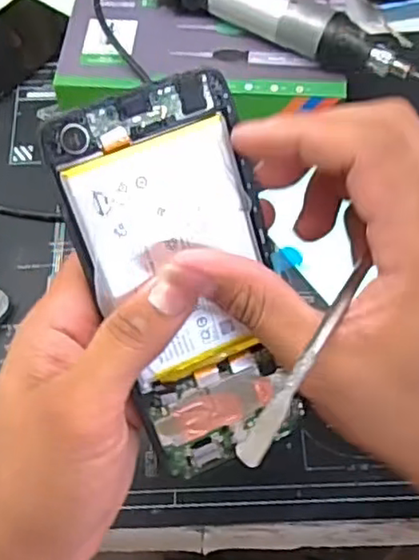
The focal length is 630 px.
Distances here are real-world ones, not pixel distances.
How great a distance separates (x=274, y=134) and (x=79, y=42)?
27.2 cm

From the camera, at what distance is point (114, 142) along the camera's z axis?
0.225 m

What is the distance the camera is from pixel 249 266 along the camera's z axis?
8.70 inches

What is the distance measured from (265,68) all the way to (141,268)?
0.772ft

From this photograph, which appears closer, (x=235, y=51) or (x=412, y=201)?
(x=412, y=201)

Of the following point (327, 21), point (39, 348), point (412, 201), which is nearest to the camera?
point (412, 201)

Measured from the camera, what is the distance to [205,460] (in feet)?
0.892

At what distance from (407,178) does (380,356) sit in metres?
0.058

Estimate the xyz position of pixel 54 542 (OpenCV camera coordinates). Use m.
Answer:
(-0.055, 0.093, 0.215)

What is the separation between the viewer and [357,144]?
0.207 meters

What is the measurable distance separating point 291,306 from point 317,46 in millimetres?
242

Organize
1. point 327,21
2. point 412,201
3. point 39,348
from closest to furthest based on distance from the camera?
point 412,201
point 39,348
point 327,21

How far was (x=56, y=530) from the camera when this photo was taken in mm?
212

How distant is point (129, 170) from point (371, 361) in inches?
4.25

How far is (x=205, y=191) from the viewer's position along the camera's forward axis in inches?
9.44

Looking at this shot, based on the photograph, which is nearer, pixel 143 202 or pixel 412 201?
pixel 412 201

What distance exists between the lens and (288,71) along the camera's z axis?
16.58 inches

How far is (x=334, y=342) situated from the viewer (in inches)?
8.41

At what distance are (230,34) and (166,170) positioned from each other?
0.795 feet

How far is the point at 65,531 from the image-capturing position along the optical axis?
0.214 meters

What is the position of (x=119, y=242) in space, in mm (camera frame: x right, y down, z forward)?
(-34, -14, 234)

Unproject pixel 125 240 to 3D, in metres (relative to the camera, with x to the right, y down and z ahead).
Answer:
(-0.031, -0.014, 0.235)

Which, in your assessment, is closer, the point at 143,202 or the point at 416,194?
the point at 416,194
